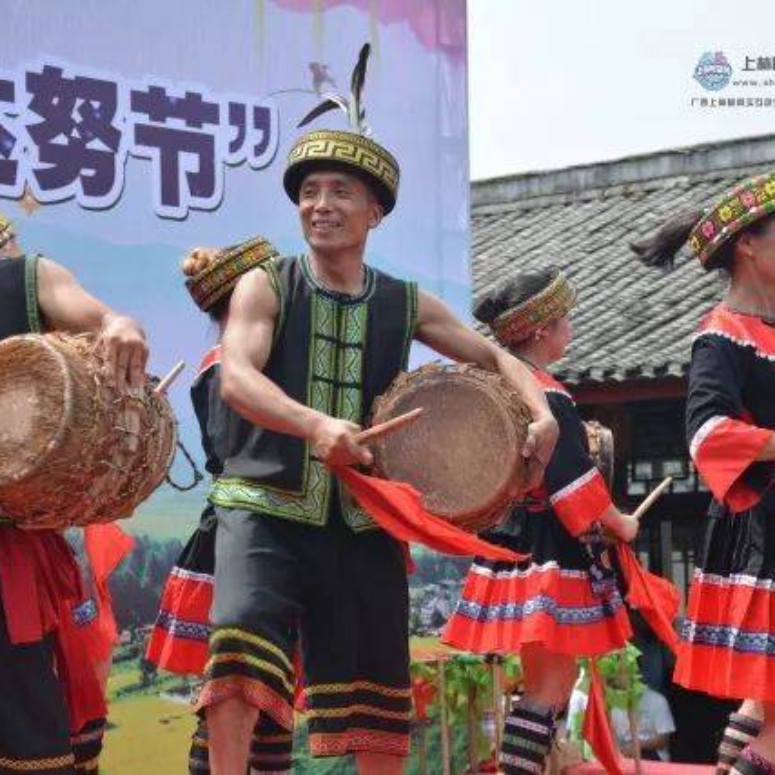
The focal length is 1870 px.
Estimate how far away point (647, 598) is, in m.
6.660
